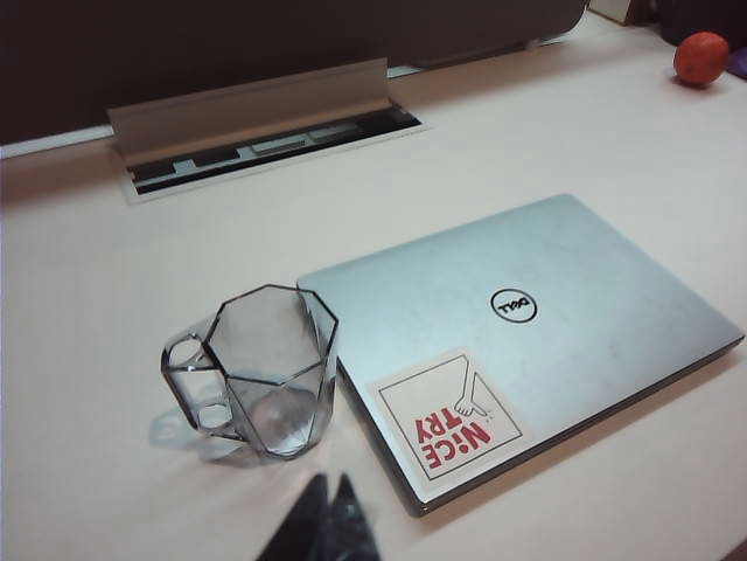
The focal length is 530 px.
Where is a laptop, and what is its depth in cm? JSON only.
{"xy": [496, 333], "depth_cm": 43.8}
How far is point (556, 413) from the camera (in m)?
0.388
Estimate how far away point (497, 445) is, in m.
0.367
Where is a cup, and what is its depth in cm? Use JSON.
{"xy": [269, 345], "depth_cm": 37.9}
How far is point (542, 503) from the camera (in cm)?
36.0
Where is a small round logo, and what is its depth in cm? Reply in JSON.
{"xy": [515, 306], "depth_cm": 46.1}
